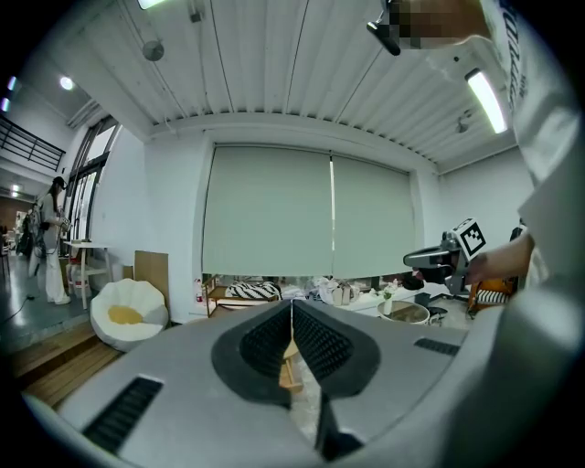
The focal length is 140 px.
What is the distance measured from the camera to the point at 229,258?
5.430 ft

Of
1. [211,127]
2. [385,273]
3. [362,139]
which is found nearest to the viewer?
[211,127]

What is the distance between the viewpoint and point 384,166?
82.50 inches

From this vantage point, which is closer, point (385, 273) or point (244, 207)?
point (244, 207)

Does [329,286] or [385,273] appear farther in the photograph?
[385,273]

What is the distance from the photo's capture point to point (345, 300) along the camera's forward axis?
1621 millimetres

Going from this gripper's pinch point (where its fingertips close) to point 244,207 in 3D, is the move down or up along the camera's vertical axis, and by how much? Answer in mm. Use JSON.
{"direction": "up", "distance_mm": 393}

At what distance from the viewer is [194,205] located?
1.43 meters

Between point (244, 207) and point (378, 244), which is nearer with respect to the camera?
point (244, 207)

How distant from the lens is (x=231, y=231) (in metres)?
1.68

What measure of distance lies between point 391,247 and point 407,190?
3.980 ft

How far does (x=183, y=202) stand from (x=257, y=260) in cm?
118.2

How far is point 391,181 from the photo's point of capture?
6.893 ft

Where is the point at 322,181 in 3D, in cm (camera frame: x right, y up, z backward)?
(42.9, 74.3, -188.5)

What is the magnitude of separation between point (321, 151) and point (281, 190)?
909mm

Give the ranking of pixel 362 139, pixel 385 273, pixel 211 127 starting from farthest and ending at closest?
pixel 385 273, pixel 362 139, pixel 211 127

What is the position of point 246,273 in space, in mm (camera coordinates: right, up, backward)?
(-582, -516, -1672)

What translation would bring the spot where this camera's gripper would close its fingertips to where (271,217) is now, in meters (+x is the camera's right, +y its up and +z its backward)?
(-0.280, 0.261, -1.645)

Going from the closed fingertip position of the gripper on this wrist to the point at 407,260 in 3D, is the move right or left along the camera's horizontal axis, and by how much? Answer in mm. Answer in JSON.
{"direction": "right", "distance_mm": 253}

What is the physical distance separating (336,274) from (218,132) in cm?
258.7

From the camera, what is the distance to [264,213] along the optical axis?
1747mm

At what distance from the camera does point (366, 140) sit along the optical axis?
1.73 meters

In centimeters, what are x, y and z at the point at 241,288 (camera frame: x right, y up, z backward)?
(-47.8, -52.5, -122.1)

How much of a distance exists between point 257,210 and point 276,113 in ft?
4.54

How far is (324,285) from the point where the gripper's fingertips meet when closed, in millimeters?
1787

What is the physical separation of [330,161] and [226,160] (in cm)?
152.9

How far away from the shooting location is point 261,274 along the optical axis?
1698mm
